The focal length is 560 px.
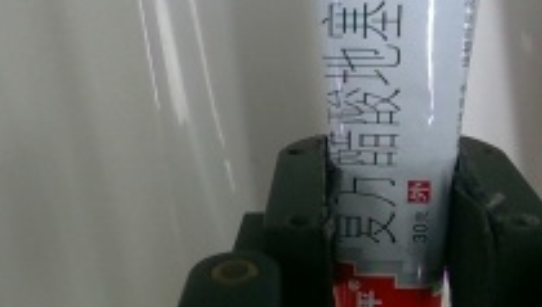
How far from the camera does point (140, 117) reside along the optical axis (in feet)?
0.71

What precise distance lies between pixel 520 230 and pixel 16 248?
0.665 ft

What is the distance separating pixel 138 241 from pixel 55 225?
0.104 ft

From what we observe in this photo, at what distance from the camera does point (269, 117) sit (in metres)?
0.21

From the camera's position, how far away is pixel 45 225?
0.735ft

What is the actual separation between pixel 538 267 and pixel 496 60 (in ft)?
0.48

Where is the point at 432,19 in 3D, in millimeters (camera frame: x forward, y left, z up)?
(80, -24, 20)

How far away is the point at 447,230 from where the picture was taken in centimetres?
9.1

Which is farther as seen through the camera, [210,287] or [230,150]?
[230,150]

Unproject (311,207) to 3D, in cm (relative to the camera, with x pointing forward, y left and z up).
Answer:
(8.0, -0.6, -0.8)

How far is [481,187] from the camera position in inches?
3.28

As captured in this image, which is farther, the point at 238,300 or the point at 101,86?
the point at 101,86

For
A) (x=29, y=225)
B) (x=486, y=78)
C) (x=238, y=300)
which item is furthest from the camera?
(x=29, y=225)

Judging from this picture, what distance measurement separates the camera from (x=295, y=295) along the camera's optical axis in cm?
7.9

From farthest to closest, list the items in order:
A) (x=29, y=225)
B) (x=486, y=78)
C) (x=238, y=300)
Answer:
(x=29, y=225) → (x=486, y=78) → (x=238, y=300)

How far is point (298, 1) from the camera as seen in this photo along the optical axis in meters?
0.21

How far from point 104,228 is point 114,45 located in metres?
0.07

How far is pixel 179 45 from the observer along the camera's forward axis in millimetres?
213

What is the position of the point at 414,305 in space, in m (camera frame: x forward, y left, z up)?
(0.094, -0.025, -0.026)

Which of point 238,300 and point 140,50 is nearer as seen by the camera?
point 238,300

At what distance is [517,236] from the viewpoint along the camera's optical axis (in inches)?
2.81

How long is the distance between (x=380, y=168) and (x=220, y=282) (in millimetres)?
33

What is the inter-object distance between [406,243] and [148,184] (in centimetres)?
14.4
